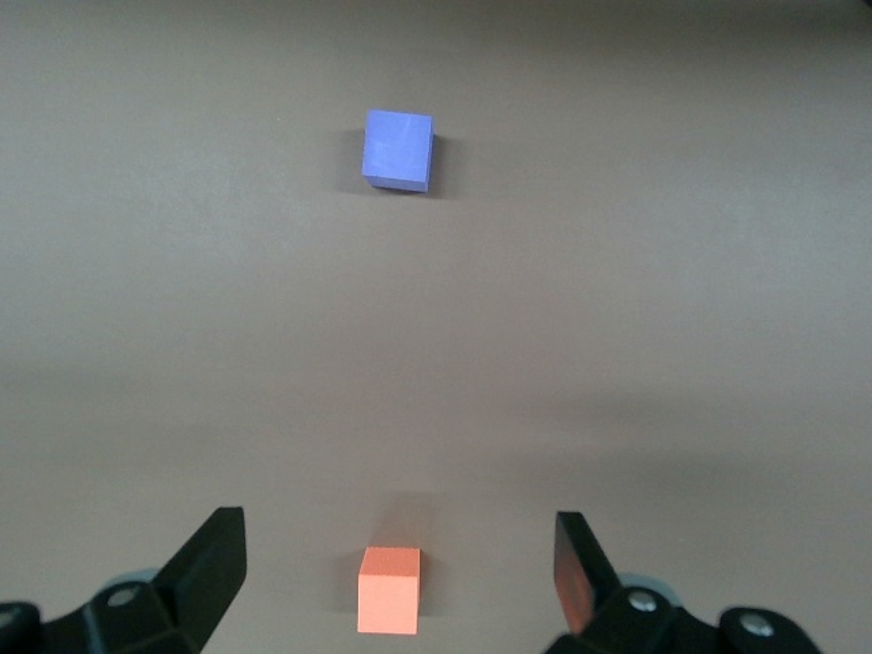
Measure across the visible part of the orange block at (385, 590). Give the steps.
Real size: about 6.2 cm
Edges: (357, 589), (418, 592)
Apparent size = sqrt((418 - 357)^2 + (592 - 589)^2) = 61 px
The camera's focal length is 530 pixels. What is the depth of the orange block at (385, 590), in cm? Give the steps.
Distance from the camera = focal length * real size / apparent size = 530 * 6.2 / 61 = 53.9 cm
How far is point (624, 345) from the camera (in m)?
0.558
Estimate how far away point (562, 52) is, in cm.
52.7
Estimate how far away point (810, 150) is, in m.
0.537
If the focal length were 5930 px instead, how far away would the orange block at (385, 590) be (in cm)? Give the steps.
Distance from the camera = focal length * real size / apparent size = 5930 * 6.2 / 61 = 602.7 cm
